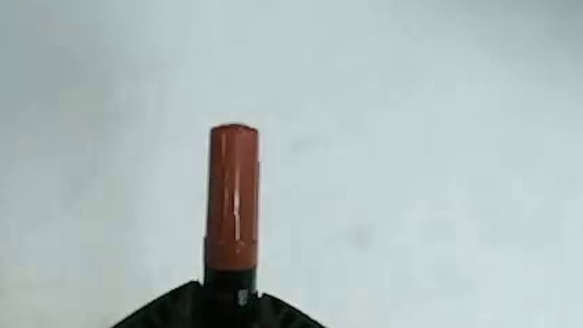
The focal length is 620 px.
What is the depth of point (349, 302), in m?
0.279
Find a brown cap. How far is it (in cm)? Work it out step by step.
Position in the image: (233, 159)
Opposite edges: (231, 269), (233, 124)
Apparent size = √((233 - 231)² + (269 - 124)²) = 145 px
True size ≈ 3.0 cm
Depth = focal length · true size / apparent size = 620 · 3.0 / 145 = 12.8 cm
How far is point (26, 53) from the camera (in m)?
0.263
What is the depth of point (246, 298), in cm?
12.9
